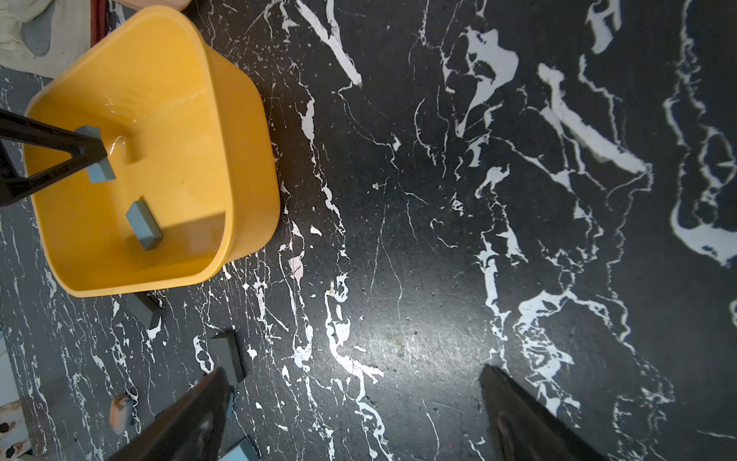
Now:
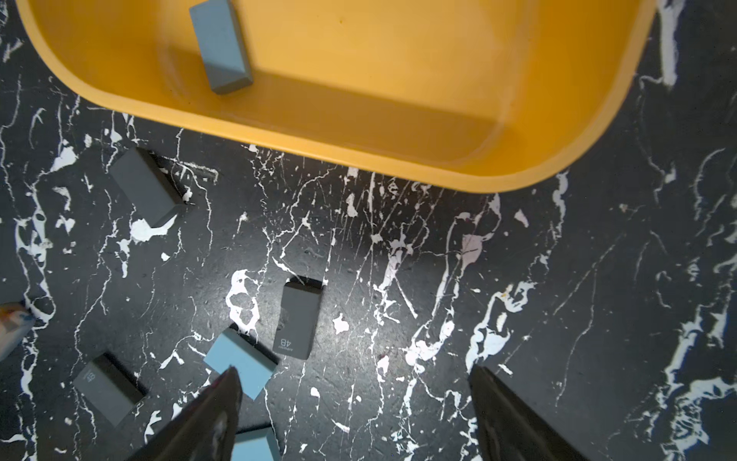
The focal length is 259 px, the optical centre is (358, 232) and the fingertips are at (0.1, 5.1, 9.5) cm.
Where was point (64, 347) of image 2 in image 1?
[147, 412]
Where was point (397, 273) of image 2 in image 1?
[265, 304]
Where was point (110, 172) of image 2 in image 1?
[129, 309]
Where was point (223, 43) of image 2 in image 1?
[141, 226]
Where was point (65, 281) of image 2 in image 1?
[136, 374]
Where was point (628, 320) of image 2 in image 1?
[429, 272]
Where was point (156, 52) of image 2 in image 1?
[122, 244]
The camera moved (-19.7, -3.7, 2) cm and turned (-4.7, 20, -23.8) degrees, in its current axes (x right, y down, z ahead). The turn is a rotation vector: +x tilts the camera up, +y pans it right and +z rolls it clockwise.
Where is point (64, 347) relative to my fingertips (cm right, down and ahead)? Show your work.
Match in image 1: (147, 412)
Lens distortion: small
Without the rotation = (147, 412) rotated by (4.7, -20, 23.8) degrees = (-152, 301)
Shift in x = -152 - 64 = -216 px
Pixels from centre = -152 - 358 = -510 px
Depth = (focal length * move right - pixels from centre * move ahead) / shift = (259 * (-19.7) - (-510) * 2) / (-216) = (-5102.3 - (-1020)) / (-216) = -4082.3 / (-216) = 18.9 cm
Right of the camera ~ -21.6 cm
Down from the camera ~ 7.8 cm
From the fingertips = (right, down, depth) - fingertips = (-21.6, 7.8, 18.9) - (0.1, 5.1, 9.5) = (-21.7, 2.7, 9.4) cm
Would closing now pinch that exact spot? no
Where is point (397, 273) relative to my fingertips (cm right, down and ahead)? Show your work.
Match in image 1: (265, 304)
Lens distortion: small
Without the rotation = (265, 304) rotated by (4.7, -20, 23.8) degrees = (124, 222)
Shift in x = 124 - 397 = -273 px
Pixels from centre = 124 - 358 = -234 px
Depth = (focal length * move right - pixels from centre * move ahead) / shift = (259 * (-19.7) - (-234) * 2) / (-273) = (-5102.3 - (-468)) / (-273) = -4634.3 / (-273) = 17.0 cm
Right of the camera ~ 2.5 cm
Down from the camera ~ 2.5 cm
From the fingertips = (right, down, depth) - fingertips = (2.5, 2.5, 17.0) - (0.1, 5.1, 9.5) = (2.4, -2.6, 7.5) cm
Would closing now pinch that exact spot? no
